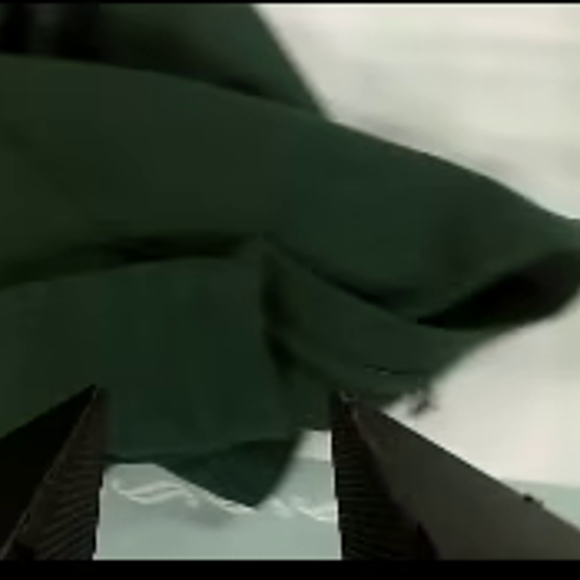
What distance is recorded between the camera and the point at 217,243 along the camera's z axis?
286 millimetres

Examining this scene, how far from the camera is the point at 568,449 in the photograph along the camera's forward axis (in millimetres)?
318

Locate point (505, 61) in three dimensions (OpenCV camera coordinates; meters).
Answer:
(0.086, -0.092, 0.327)

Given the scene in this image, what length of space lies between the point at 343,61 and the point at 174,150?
8.8 cm

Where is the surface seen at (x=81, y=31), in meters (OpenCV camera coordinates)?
(-0.081, -0.101, 0.306)

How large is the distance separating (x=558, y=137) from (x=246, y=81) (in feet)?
0.42

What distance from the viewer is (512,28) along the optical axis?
328mm

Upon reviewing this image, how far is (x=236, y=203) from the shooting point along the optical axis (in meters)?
0.28

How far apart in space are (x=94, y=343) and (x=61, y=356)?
1.3 centimetres

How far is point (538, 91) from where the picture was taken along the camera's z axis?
0.33 metres

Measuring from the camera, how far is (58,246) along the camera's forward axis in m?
0.29

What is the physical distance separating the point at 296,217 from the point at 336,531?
0.12 metres

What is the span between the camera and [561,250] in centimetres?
28.2

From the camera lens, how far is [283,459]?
296mm

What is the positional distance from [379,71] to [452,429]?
0.14 metres

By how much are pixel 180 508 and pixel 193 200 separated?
0.12 meters

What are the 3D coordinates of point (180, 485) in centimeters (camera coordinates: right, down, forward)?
(-4.3, 7.7, 30.9)

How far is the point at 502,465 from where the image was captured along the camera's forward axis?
0.32 metres
